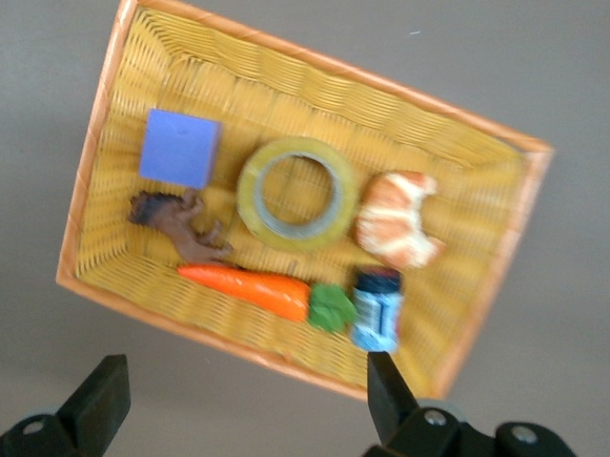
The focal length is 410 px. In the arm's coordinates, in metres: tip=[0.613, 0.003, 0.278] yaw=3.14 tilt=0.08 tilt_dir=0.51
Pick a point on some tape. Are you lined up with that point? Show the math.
Tape: pixel (284, 235)
Spot straight below the gripper: (278, 236)
Offset right in the picture ~ 0.006 m
Offset up in the picture ~ 0.000 m
Picture right, in the arm's axes = (cos(yaw), sin(yaw)) = (cos(3.14), sin(3.14)) = (-1.000, 0.002)
Picture up, in the arm's axes = (-sin(yaw), cos(yaw)) = (-0.002, -1.000)
Move = offset right * picture right + offset up * picture up = 0.006 * (-1.000, 0.002) + 0.000 * (-0.002, -1.000) = (-0.006, 0.000) m
Target = tip + move = (0.613, 0.003) + (-0.006, 0.000) = (0.607, 0.003) m
Distance to move = sqrt((-0.006)**2 + 0.000**2) = 0.006 m
Lined up (within 0.02 m)? 0.006 < 0.02, so yes
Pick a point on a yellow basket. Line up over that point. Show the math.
Yellow basket: pixel (179, 57)
Spot straight below the gripper: (278, 236)
Offset right in the picture ~ -0.094 m
Offset up in the picture ~ 0.172 m
Picture right, in the arm's axes = (cos(yaw), sin(yaw)) = (cos(3.14), sin(3.14)) = (-1.000, 0.002)
Picture up, in the arm's axes = (-sin(yaw), cos(yaw)) = (-0.002, -1.000)
Move = offset right * picture right + offset up * picture up = -0.094 * (-1.000, 0.002) + 0.172 * (-0.002, -1.000) = (0.094, -0.172) m
Target = tip + move = (0.613, 0.003) + (0.094, -0.172) = (0.707, -0.169) m
Distance to move = sqrt(0.094**2 + (-0.172)**2) = 0.196 m
Lined up already (within 0.02 m)? 0.196 >= 0.02, so no
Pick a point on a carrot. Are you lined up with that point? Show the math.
Carrot: pixel (279, 293)
Spot straight below the gripper: (278, 236)
Offset right in the picture ~ -0.001 m
Offset up in the picture ~ -0.063 m
Picture right, in the arm's axes = (cos(yaw), sin(yaw)) = (cos(3.14), sin(3.14)) = (-1.000, 0.002)
Picture up, in the arm's axes = (-sin(yaw), cos(yaw)) = (-0.002, -1.000)
Move = offset right * picture right + offset up * picture up = -0.001 * (-1.000, 0.002) + (-0.063) * (-0.002, -1.000) = (0.001, 0.063) m
Target = tip + move = (0.613, 0.003) + (0.001, 0.063) = (0.614, 0.066) m
Distance to move = sqrt(0.001**2 + 0.063**2) = 0.063 m
Lined up (within 0.02 m)? 0.063 >= 0.02, so no
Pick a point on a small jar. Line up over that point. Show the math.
Small jar: pixel (377, 295)
Spot straight below the gripper: (278, 236)
Offset right in the picture ~ 0.095 m
Offset up in the picture ~ -0.061 m
Picture right, in the arm's axes = (cos(yaw), sin(yaw)) = (cos(3.14), sin(3.14)) = (-1.000, 0.002)
Picture up, in the arm's axes = (-sin(yaw), cos(yaw)) = (-0.002, -1.000)
Move = offset right * picture right + offset up * picture up = 0.095 * (-1.000, 0.002) + (-0.061) * (-0.002, -1.000) = (-0.095, 0.061) m
Target = tip + move = (0.613, 0.003) + (-0.095, 0.061) = (0.518, 0.064) m
Distance to move = sqrt((-0.095)**2 + 0.061**2) = 0.113 m
Lined up already (within 0.02 m)? 0.113 >= 0.02, so no
